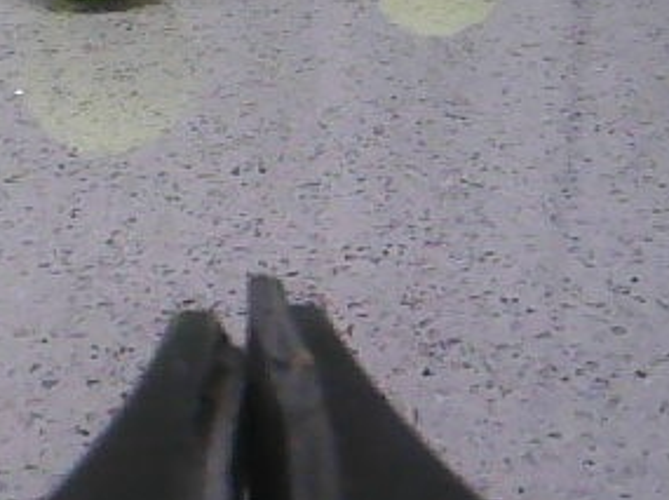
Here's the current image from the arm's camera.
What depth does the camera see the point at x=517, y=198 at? 11.5 inches
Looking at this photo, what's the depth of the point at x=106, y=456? 3.5 inches
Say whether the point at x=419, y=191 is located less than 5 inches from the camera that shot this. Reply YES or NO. NO
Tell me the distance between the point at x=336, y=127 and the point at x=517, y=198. 2.3 inches
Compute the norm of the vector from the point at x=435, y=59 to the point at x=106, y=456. 11.4 inches
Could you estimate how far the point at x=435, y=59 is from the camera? 14.3 inches
